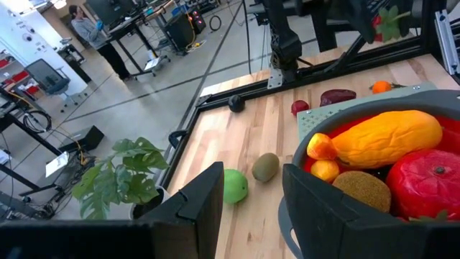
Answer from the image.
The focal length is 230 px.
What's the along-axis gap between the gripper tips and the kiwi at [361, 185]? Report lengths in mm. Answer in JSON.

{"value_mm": 96}

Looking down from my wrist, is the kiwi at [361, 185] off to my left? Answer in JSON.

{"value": false}

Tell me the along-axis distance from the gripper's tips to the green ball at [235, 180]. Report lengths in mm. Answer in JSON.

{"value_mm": 340}

